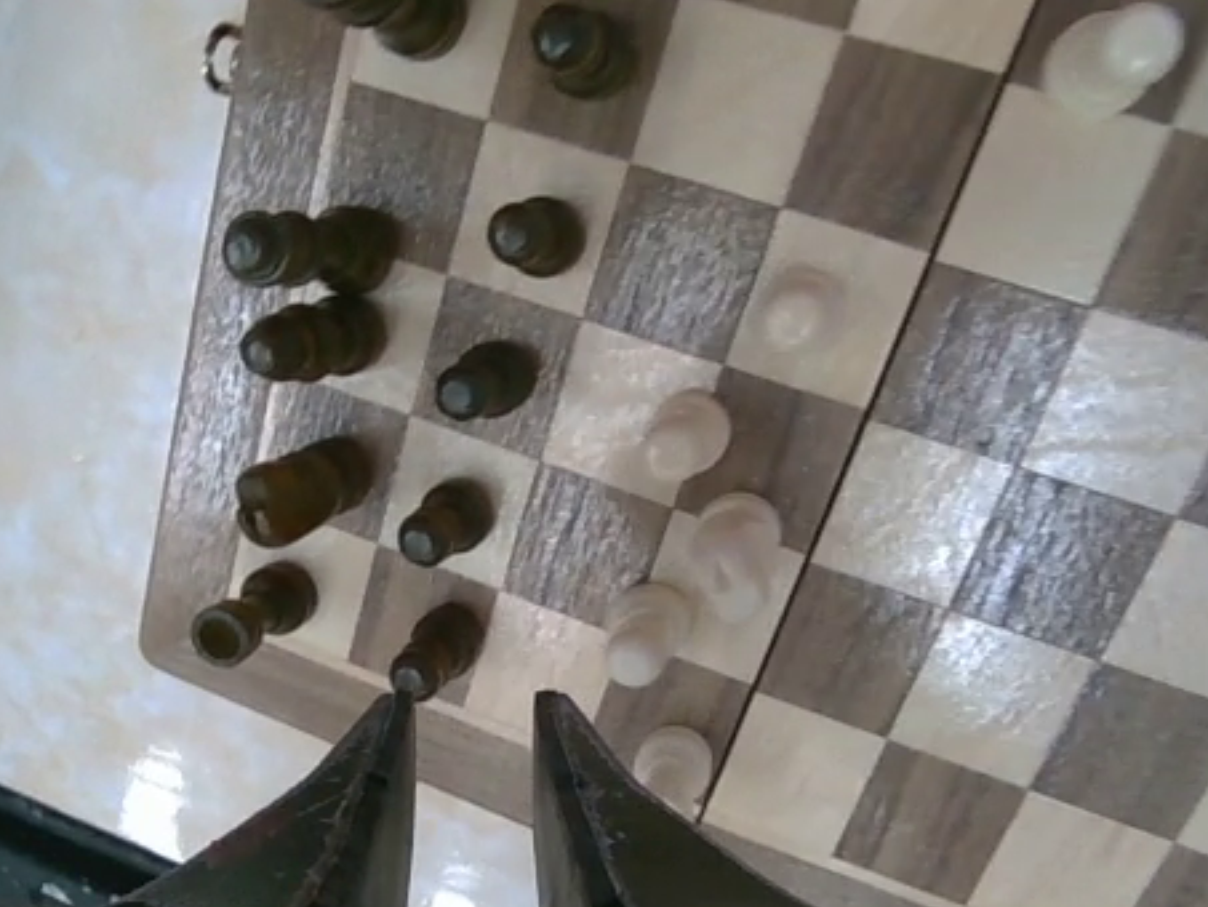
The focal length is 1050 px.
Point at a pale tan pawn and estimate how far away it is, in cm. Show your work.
Pixel: (676, 761)
Edge pixels: (643, 742), (707, 785)
Size in pixels = √((707 - 643)² + (785 - 742)²) = 77 px
Actual size ≈ 1.6 cm
Distance = focal length · actual size / size in pixels = 1050 · 1.6 / 77 = 21.8 cm
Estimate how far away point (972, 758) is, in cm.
21.5
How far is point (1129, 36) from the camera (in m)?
0.150
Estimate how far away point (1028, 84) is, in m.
0.178
